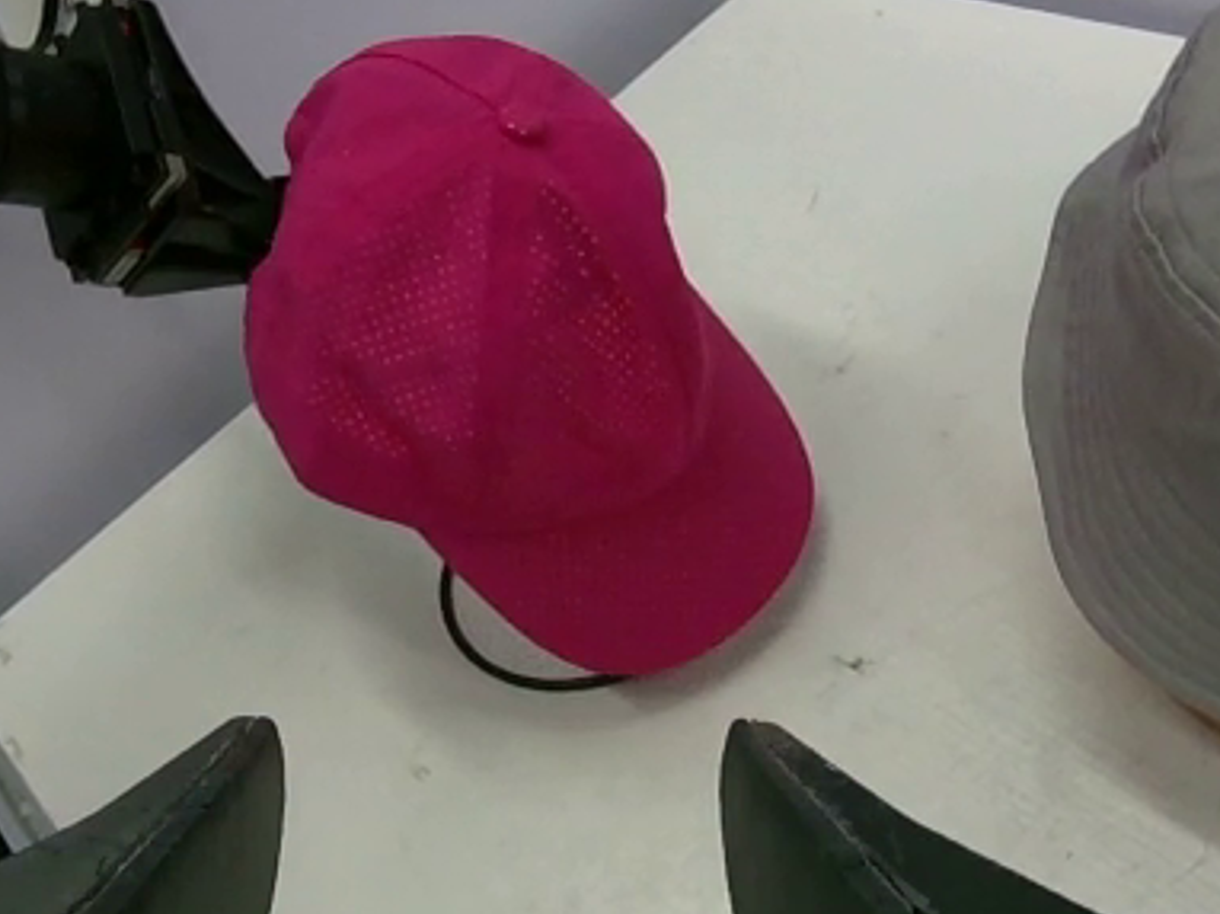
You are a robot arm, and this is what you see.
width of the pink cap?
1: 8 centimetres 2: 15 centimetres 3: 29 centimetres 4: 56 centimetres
2
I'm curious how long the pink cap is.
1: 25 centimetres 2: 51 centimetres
1
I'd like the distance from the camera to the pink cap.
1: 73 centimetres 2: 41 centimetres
2
